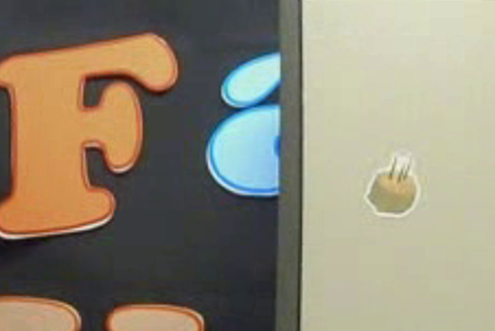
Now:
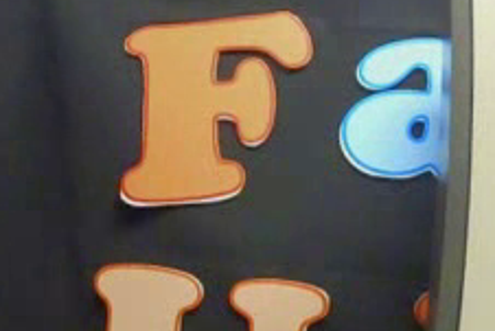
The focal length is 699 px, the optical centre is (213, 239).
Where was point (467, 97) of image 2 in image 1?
[298, 117]
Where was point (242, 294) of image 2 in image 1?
[118, 321]
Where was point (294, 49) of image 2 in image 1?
[159, 71]
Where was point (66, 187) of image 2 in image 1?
out of view
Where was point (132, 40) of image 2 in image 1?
out of view
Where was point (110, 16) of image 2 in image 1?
out of view
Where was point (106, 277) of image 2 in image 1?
out of view
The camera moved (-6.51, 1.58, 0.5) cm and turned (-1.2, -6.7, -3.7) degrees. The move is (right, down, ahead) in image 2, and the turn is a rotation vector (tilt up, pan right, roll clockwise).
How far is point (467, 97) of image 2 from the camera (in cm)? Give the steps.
In image 1: (298, 117)
Lens distortion: too large to triangulate
Depth by eye ≈ 50.2 cm
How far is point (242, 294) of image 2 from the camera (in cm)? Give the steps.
In image 1: (118, 321)
Lens distortion: too large to triangulate
Depth by eye ≈ 95.4 cm
